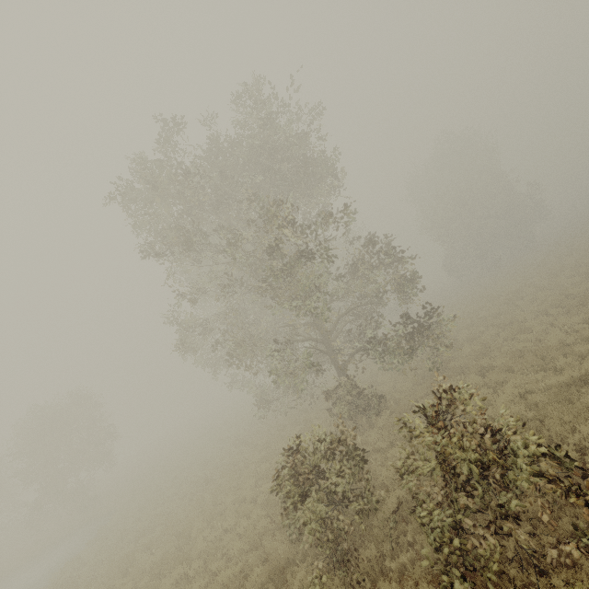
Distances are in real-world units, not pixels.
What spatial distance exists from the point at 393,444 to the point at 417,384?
191 inches

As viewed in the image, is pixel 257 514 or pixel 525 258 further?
pixel 525 258

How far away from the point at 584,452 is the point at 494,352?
7.80 meters

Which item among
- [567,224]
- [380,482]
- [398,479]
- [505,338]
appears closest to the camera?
[398,479]

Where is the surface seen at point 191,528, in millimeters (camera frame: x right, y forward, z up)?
(-4320, 12398, -9861)

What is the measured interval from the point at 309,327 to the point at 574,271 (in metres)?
17.7

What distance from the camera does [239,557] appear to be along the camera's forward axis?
9148 millimetres

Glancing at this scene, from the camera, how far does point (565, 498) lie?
15.3 ft

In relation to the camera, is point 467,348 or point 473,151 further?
point 473,151

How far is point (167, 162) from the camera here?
1447cm

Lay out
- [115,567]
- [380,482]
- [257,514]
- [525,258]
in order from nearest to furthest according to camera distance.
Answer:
[380,482], [257,514], [115,567], [525,258]

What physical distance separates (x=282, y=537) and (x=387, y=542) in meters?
3.80

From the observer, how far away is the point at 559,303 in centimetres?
1480

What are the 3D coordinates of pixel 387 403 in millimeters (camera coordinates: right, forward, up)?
(4304, 13570, -5025)

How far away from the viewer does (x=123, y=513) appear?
794 inches

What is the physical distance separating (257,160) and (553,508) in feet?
53.5

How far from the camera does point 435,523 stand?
481 cm

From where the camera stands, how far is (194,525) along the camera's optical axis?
12.6 meters

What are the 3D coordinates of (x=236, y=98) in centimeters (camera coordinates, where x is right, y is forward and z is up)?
(-302, 1546, 1032)

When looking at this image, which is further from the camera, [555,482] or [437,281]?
[437,281]

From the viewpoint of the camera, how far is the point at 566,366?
9.03m
